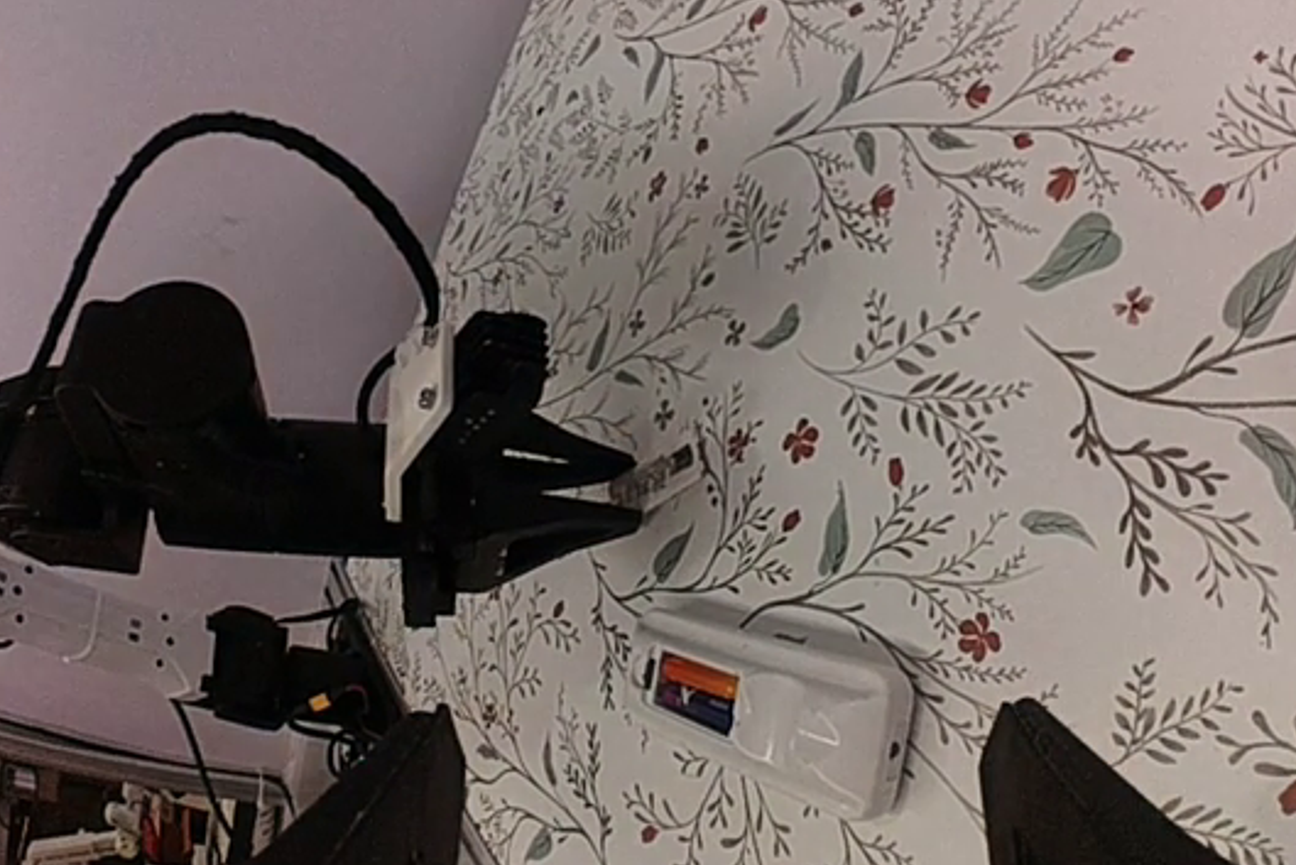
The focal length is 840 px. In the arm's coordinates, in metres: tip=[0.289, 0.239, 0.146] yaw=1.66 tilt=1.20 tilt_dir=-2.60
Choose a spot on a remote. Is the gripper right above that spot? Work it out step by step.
Remote: pixel (780, 704)
Spot straight below the gripper: (1140, 732)
Offset right in the image ≈ -0.105 m
Offset up in the image ≈ 0.023 m
Image right, in the arm's axes = (cos(yaw), sin(yaw)) = (cos(1.66), sin(1.66)) = (-0.089, 0.996)
Image up, in the arm's axes = (-sin(yaw), cos(yaw)) = (-0.996, -0.089)
Move = offset right × image right + offset up × image up = -0.105 × (-0.089, 0.996) + 0.023 × (-0.996, -0.089) = (-0.014, -0.107) m
Goal = tip + move = (0.289, 0.239) + (-0.014, -0.107) = (0.275, 0.132) m
Distance to move = √((-0.014)² + (-0.107)²) = 0.108 m
Lined up (within 0.02 m)? 0.108 ≥ 0.02, so no
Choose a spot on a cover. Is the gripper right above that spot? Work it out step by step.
Cover: pixel (662, 471)
Spot straight below the gripper: (1140, 732)
Offset right in the image ≈ -0.192 m
Offset up in the image ≈ 0.137 m
Image right, in the arm's axes = (cos(yaw), sin(yaw)) = (cos(1.66), sin(1.66)) = (-0.089, 0.996)
Image up, in the arm's axes = (-sin(yaw), cos(yaw)) = (-0.996, -0.089)
Move = offset right × image right + offset up × image up = -0.192 × (-0.089, 0.996) + 0.137 × (-0.996, -0.089) = (-0.119, -0.203) m
Goal = tip + move = (0.289, 0.239) + (-0.119, -0.203) = (0.170, 0.036) m
Distance to move = √((-0.119)² + (-0.203)²) = 0.235 m
Lined up (within 0.02 m)? 0.235 ≥ 0.02, so no
